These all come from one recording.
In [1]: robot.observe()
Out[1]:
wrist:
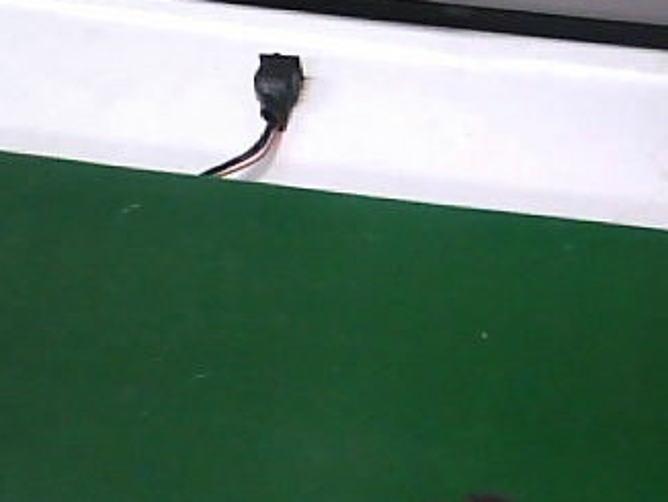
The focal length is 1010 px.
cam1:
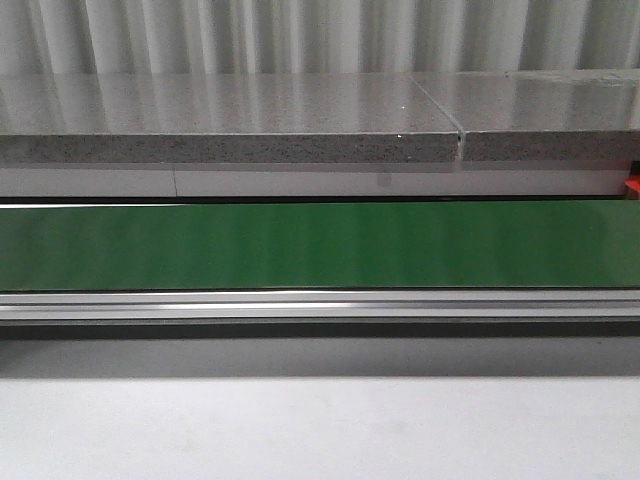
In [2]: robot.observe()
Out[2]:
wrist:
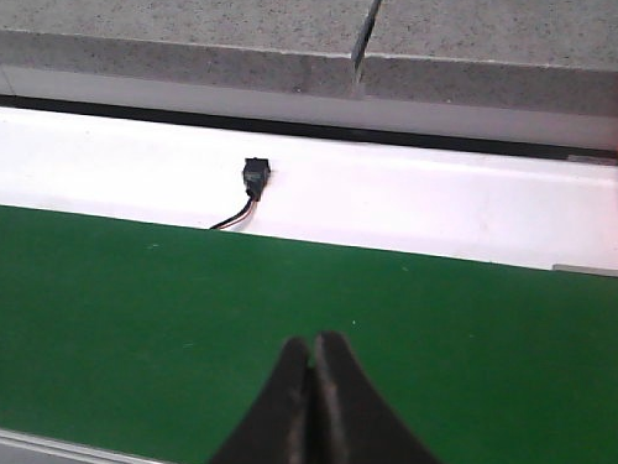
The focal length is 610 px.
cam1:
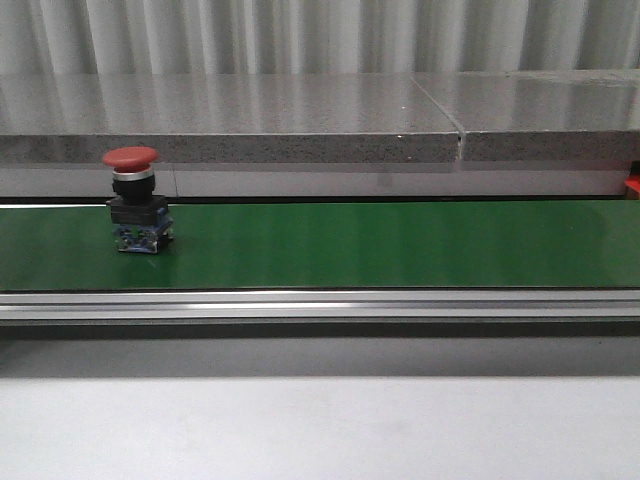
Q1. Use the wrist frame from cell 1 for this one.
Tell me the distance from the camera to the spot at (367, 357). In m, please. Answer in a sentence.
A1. The spot at (367, 357) lies at roughly 0.333 meters from the camera.

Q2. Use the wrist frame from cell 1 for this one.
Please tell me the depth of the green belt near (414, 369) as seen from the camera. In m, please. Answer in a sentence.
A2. The z-distance from the camera to the green belt near (414, 369) is 0.328 meters.

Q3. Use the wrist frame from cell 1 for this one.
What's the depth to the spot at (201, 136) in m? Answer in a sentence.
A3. From where the picture was taken, the spot at (201, 136) is about 0.504 meters away.

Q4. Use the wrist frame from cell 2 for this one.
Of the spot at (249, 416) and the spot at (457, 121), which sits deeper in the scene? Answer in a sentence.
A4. Between the spot at (249, 416) and the spot at (457, 121), the object deeper in the scene is the spot at (457, 121).

